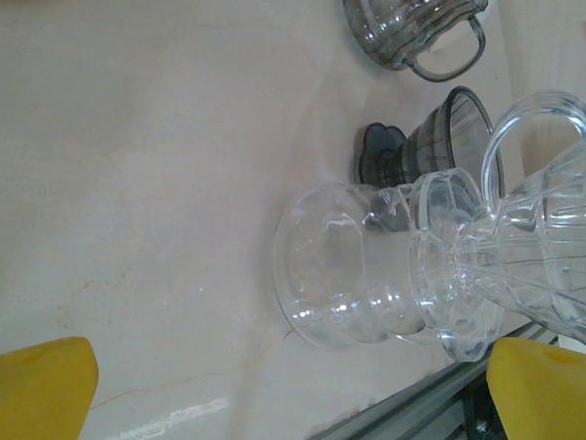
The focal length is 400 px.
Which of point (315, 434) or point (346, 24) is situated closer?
point (315, 434)

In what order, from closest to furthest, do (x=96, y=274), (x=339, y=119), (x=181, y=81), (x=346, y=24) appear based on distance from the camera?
(x=96, y=274) < (x=181, y=81) < (x=339, y=119) < (x=346, y=24)

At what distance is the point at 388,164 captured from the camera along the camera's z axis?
317mm

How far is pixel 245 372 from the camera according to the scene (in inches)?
8.61

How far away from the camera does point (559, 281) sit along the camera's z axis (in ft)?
0.46

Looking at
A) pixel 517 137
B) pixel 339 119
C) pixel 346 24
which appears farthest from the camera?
pixel 517 137

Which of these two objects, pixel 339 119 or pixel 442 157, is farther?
pixel 339 119

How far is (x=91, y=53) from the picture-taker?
17.8 cm

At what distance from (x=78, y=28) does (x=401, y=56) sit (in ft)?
0.86

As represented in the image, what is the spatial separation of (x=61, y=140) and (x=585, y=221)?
20.1cm

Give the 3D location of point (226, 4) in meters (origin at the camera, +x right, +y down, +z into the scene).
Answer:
(-0.042, -0.135, 0.242)

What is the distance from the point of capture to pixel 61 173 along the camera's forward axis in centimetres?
16.3

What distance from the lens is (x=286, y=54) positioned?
277 mm

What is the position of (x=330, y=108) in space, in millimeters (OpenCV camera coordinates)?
(29, -87, 306)

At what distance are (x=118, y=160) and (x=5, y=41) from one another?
0.06 meters

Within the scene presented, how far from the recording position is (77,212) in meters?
0.17

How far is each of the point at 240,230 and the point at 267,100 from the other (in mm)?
90

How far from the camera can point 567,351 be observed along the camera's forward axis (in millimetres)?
84

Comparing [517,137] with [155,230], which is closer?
[155,230]

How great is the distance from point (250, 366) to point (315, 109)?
183 mm

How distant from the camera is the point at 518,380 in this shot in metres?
0.08

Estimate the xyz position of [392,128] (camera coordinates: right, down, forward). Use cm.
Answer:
(8.7, -8.0, 34.4)

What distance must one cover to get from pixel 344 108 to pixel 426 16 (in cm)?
9.7
